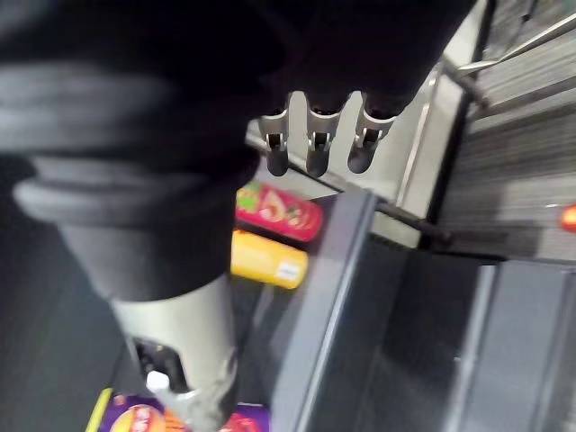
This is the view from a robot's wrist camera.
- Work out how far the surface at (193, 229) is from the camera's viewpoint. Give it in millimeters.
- 65 mm
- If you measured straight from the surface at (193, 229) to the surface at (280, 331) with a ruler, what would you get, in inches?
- 18 in
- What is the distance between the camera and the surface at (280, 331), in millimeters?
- 484 mm
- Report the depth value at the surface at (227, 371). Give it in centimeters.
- 11 cm
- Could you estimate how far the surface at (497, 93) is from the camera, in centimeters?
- 97 cm
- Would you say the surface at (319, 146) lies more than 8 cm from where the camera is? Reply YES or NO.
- YES
